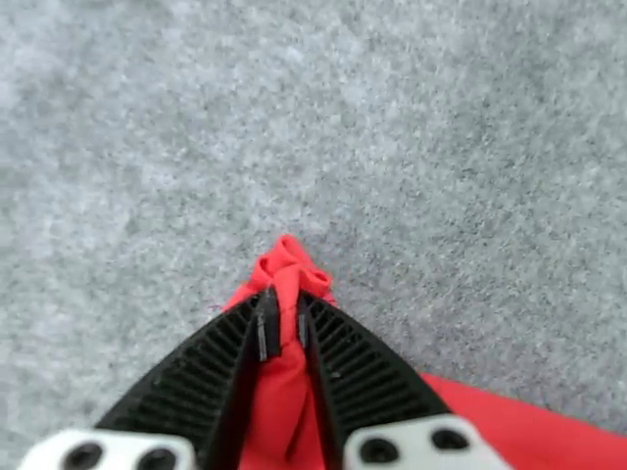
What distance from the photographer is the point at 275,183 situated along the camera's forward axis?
0.408 ft

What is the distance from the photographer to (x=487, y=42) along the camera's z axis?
0.128 meters

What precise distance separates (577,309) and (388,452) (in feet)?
0.337

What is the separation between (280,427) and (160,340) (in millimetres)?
41

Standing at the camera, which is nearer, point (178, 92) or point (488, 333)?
point (178, 92)

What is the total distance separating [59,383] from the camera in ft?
0.402

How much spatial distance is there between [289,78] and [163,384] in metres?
0.082

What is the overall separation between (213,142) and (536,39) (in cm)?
9.8

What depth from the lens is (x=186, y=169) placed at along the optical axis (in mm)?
120

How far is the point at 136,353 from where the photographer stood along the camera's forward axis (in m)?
0.125

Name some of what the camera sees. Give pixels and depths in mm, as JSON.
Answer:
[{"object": "red shirt", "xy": [286, 264], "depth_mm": 123}]

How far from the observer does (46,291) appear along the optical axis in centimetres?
11.9

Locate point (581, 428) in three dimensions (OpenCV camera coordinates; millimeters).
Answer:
(86, 62, 138)

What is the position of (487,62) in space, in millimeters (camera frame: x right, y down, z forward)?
(53, -48, 129)

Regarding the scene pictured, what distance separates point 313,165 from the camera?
0.411 ft

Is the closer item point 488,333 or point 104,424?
point 104,424

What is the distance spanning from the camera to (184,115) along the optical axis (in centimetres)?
11.9
